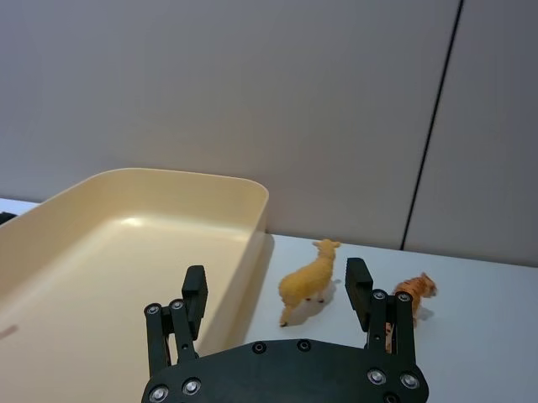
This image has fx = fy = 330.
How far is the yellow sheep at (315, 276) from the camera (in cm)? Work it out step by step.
Real size ≈ 8.7 cm
Opposite edges: (281, 315), (336, 252)
Size in pixels = √((336 − 281)² + (315 − 252)²) = 84 px
Depth = focal length × real size / size in pixels = 330 × 8.7 / 84 = 34.2 cm
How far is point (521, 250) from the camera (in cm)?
43.1
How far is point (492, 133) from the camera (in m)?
0.379
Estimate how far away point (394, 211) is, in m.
0.438
